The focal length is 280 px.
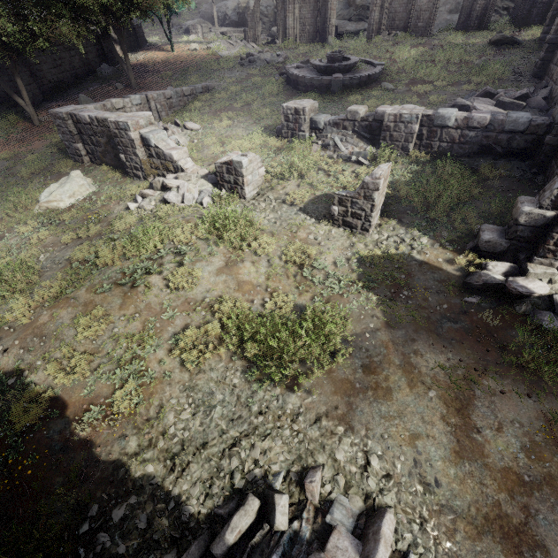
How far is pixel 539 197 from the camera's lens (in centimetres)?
688

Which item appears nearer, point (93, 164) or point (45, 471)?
point (45, 471)

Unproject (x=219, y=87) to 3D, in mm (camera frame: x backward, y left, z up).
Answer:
(-20525, 4297, 13877)

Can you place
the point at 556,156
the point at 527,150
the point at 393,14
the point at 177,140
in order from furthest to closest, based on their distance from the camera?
the point at 393,14 → the point at 177,140 → the point at 527,150 → the point at 556,156

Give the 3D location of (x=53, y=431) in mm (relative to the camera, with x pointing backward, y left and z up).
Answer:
(-5380, 4297, -2917)

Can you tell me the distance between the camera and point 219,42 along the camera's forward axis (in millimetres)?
26632

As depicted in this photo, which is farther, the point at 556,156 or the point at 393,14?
the point at 393,14

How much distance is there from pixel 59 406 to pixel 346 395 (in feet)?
19.0

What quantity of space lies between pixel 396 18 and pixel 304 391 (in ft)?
106

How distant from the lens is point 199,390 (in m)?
6.09

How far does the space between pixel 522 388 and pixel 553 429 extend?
2.47 ft

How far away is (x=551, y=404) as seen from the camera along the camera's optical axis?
5.41 metres

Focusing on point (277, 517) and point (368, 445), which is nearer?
point (277, 517)

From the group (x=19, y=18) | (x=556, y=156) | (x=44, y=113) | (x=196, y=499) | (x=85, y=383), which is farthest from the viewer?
(x=44, y=113)

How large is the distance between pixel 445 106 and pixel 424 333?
434 inches

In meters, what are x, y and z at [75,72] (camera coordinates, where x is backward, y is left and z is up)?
(-24.09, 17.37, 17.61)

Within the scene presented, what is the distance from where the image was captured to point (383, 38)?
79.6ft

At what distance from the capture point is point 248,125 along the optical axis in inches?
619

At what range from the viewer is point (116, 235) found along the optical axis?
29.4 ft

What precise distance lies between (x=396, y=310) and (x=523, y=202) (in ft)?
13.3

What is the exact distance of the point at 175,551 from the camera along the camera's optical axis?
4.44m

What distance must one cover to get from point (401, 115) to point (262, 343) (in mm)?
10233

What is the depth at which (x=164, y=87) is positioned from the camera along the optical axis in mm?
21567
